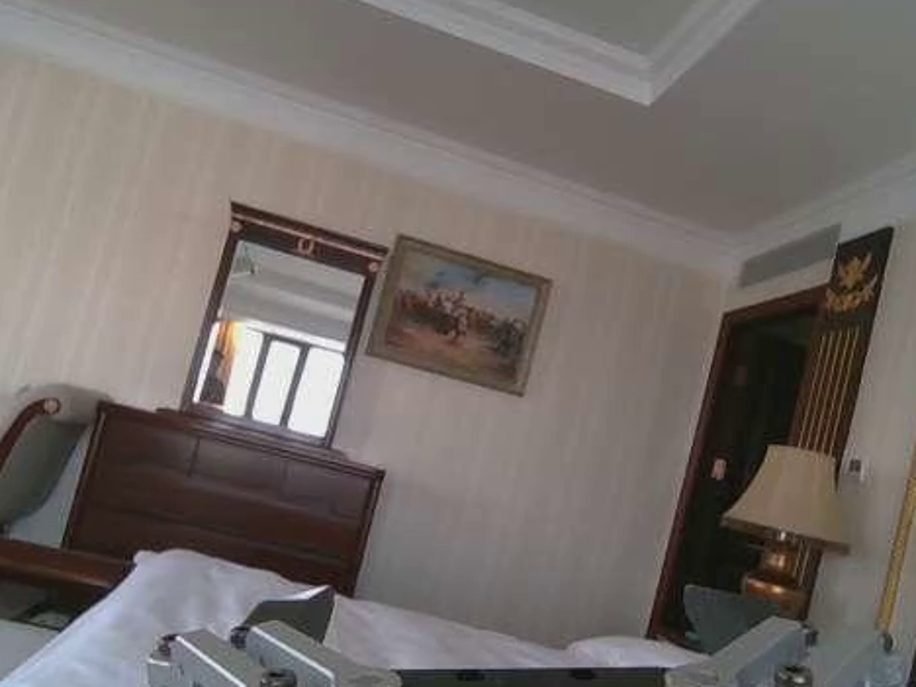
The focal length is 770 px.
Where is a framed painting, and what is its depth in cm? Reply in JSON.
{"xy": [458, 316], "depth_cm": 383.2}
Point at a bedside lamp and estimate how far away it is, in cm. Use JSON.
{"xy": [789, 503], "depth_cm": 263.8}
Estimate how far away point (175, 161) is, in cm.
356.6
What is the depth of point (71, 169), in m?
3.469
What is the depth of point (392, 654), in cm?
132.2
